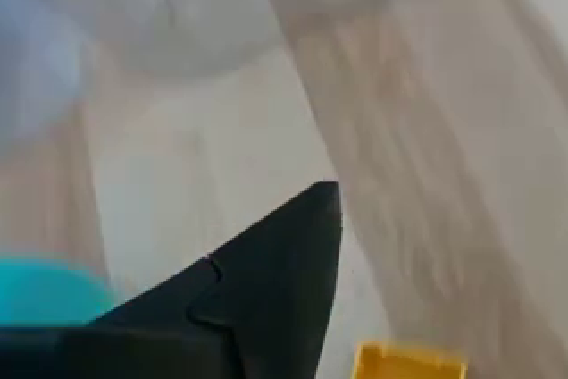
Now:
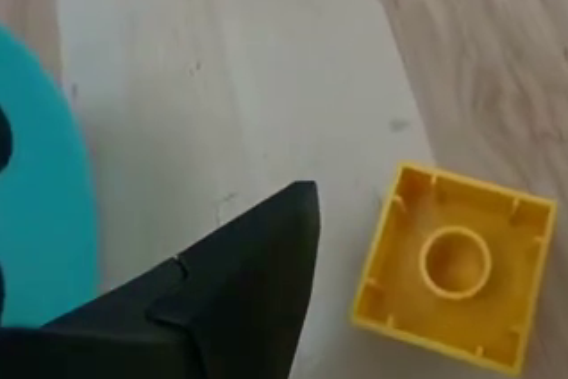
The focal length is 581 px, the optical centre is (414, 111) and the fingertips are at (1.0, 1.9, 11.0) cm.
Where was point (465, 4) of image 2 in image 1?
[403, 193]
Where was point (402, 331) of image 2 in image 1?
out of view
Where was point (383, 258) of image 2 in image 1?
out of view
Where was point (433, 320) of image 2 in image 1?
out of view
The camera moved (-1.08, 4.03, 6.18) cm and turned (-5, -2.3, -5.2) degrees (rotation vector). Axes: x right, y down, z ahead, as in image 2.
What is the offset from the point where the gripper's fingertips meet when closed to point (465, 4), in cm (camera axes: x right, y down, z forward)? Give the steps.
Same point in image 1: (403, 193)
Lens distortion: small
Corrected for the turn = (403, 193) rotated by (5, 2.3, 5.2) degrees = (421, 142)
Shift in y = 142 - 4 = 138 px
Pixels from centre = 142 - 111 = 31 px
Depth = (focal length * move down - pixels from centre * move ahead) / shift = (581 * 4.03 - 31 * 6.18) / 138 = (2341.43 - 191.58) / 138 = 2149.85 / 138 = 15.6 cm
Right of the camera = (x - centre x) * depth / focal length = (465 - 414) * 15.6 / 581 = 1.4 cm
Down from the camera = (y - centre y) * depth / focal length = (4 - 111) * 15.6 / 581 = -2.9 cm
Offset = (right, down, depth) - fingertips = (1.4, -2.9, 15.6) - (1.0, 1.9, 11.0) = (0.4, -4.8, 4.6) cm
If I closed now, would that point be between the fingertips? no
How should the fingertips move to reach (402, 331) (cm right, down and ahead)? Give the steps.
Same point in image 1: out of view, so can't triangulate
Estimated depth ~ 11.6 cm
Right of the camera = (x - centre x) * depth / focal length = (402 - 414) * 11.6 / 581 = -0.2 cm
Down from the camera = (y - centre y) * depth / focal length = (331 - 111) * 11.6 / 581 = 4.4 cm
Offset = (right, down, depth) - fingertips = (-0.2, 4.4, 11.6) - (1.0, 1.9, 11.0) = (-1.2, 2.5, 0.6) cm
If I closed now, would that point be between the fingertips? no
